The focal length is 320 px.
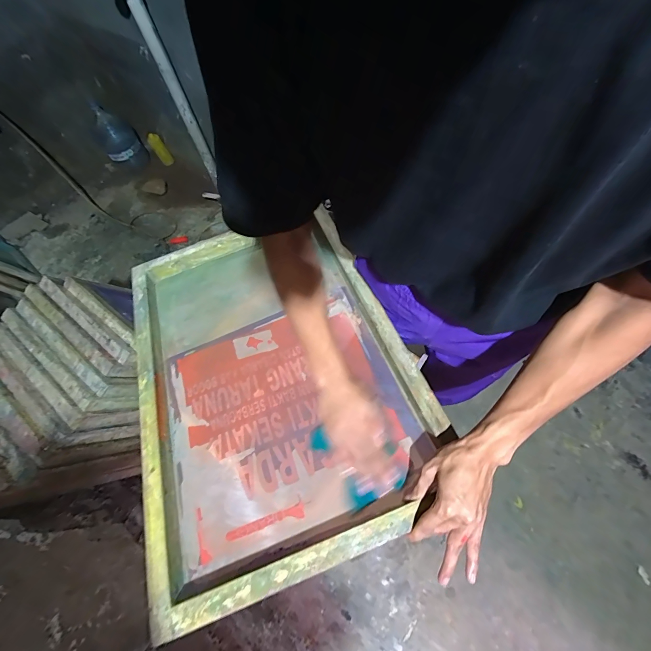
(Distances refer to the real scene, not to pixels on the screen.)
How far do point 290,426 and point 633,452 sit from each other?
1347 millimetres

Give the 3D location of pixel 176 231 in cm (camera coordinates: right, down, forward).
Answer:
(-91.5, -57.2, 191.8)

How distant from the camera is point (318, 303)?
45.2 centimetres

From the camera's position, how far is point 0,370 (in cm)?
81.6

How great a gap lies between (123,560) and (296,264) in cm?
96.7

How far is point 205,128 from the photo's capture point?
161.2 cm

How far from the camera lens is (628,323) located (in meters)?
0.324

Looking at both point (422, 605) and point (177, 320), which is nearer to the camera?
point (177, 320)

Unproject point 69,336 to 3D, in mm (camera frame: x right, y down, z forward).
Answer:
(-697, 30, 845)

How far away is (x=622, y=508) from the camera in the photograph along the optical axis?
3.575 ft

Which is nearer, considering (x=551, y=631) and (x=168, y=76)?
(x=551, y=631)

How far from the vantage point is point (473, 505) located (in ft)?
1.227

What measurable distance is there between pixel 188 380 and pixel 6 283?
82.08 inches

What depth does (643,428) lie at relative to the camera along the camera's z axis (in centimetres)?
118.9

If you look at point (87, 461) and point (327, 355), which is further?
point (87, 461)

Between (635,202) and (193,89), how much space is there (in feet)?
6.030

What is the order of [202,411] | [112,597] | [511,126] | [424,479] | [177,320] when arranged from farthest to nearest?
[112,597], [177,320], [202,411], [424,479], [511,126]

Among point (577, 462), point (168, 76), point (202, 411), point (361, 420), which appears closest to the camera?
point (361, 420)

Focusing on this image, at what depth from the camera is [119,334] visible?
0.864m

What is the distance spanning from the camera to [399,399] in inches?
20.87

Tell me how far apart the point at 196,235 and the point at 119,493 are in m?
1.425

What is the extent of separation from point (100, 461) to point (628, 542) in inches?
63.74

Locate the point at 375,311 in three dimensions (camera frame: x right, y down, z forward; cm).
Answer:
(8.8, -2.4, 57.4)
